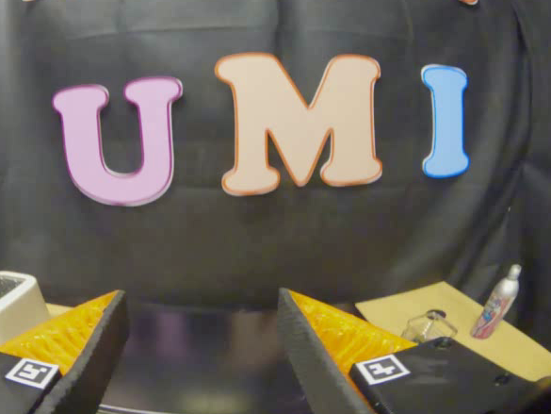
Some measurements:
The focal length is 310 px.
**How far does the surface at x=215, y=266 sit from the surface at x=387, y=194, in mm? Format: JSON**
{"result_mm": 435}

**Find the depth of the surface at x=387, y=194. Give it in mm. Format: JSON**
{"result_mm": 695}

**Depth estimate for the surface at x=307, y=274, please. Give it in mm. Format: JSON**
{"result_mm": 715}

**Tell me whether the surface at x=259, y=294 is closer to the camera than the surface at x=339, y=378. Format: JSON**
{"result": false}

**depth of the surface at x=215, y=266
Give it in mm. Format: JSON**
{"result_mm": 670}

**How far back from the lens is the surface at x=315, y=1, in mm? Format: JSON**
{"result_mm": 545}

**Tell me if the surface at x=33, y=88 is beyond 1000 mm from the camera. Format: JSON**
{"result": false}

**Roughly how far is the surface at x=339, y=378 from the surface at x=315, y=1 in the actual scene, in mm? Format: JSON**
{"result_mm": 747}

